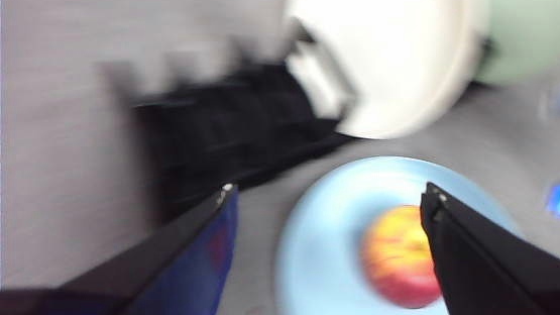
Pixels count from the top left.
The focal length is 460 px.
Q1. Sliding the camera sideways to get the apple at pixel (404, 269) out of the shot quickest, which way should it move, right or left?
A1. left

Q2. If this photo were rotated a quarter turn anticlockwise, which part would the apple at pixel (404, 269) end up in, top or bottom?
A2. top

